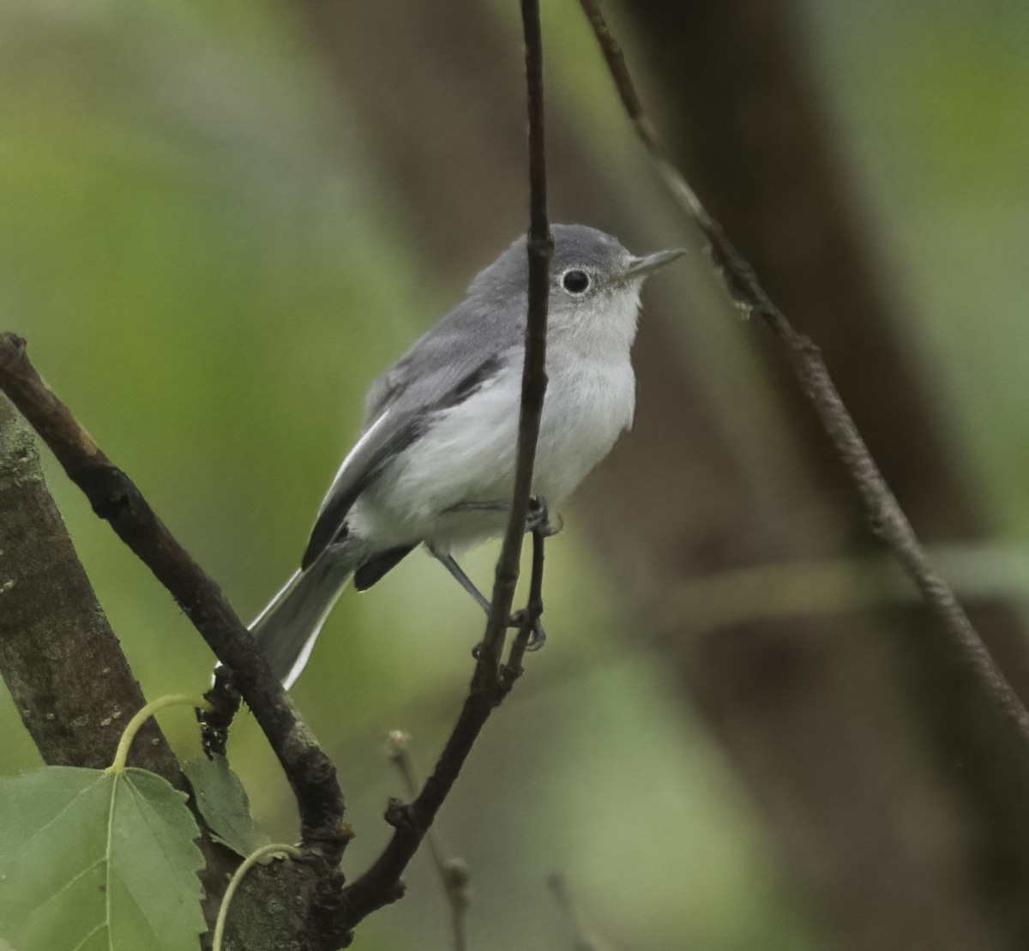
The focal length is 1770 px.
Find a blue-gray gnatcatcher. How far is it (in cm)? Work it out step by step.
Pixel: (472, 426)
Edges: (267, 653), (658, 253)
Apparent span = √((658 − 267)² + (653 − 253)²) = 559 px
True span ≈ 9.0 cm
Depth = focal length × true span ÷ apparent span = 1770 × 9.0 ÷ 559 = 28.5 cm
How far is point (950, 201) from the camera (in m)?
0.322
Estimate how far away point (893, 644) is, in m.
0.294
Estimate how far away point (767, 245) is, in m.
0.283
